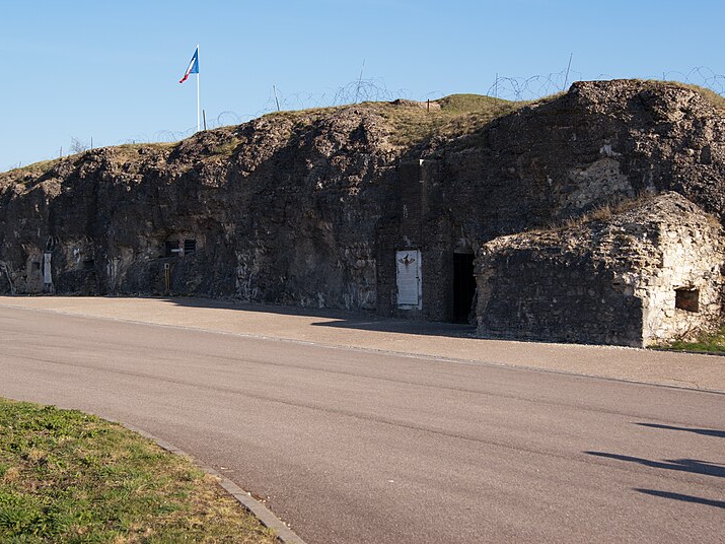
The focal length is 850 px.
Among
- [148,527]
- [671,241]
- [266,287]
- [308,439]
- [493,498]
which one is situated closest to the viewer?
[148,527]

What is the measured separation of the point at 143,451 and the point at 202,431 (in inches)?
63.7

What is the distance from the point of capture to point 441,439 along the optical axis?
9.95 meters

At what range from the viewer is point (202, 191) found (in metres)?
34.9

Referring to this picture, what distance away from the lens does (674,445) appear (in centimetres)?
964

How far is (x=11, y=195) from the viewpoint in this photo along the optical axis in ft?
147

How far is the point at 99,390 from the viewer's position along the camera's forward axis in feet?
44.0

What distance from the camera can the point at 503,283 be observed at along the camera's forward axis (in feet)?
67.9

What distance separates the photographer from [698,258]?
1986 centimetres

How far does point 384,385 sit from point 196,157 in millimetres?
25249

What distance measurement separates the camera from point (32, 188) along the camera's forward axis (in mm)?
43177

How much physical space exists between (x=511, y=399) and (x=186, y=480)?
619 cm

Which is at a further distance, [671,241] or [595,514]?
[671,241]

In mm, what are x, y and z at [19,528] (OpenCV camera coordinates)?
(-2563, 1915, 6354)

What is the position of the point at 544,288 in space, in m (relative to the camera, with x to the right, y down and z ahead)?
(4.22, 0.39, 19.77)

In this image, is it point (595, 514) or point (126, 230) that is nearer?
point (595, 514)

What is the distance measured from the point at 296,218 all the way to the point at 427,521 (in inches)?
960

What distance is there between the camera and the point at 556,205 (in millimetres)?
23363

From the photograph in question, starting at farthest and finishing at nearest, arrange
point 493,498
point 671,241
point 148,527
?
point 671,241 > point 493,498 > point 148,527

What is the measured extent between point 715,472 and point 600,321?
34.5 ft

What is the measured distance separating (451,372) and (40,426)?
25.8ft

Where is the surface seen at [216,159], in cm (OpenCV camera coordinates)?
(-611, -469, 3556)

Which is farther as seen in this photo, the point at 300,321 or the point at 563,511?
the point at 300,321
